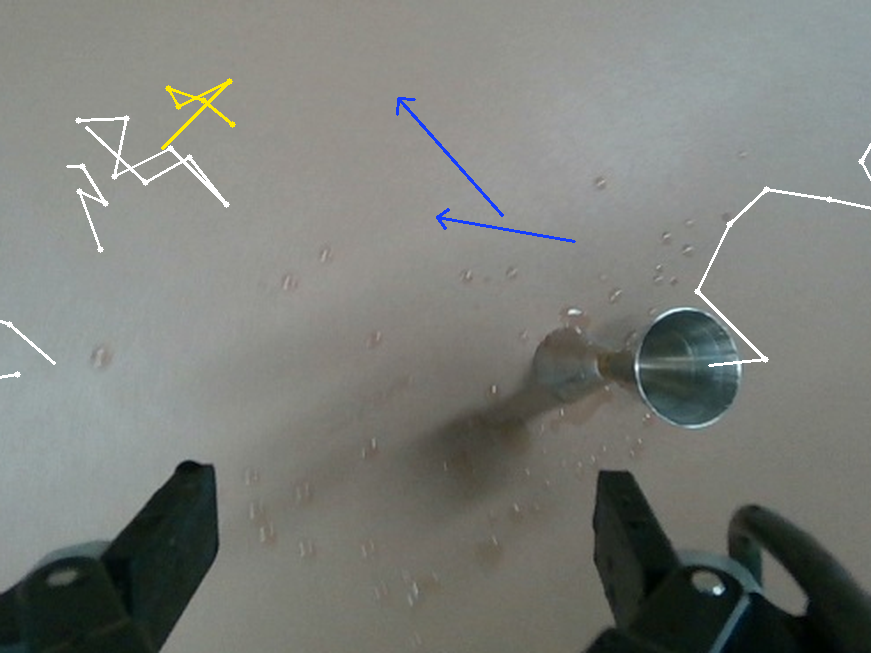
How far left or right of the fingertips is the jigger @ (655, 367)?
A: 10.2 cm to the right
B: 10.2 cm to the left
A
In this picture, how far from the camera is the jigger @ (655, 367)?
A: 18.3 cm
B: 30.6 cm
B
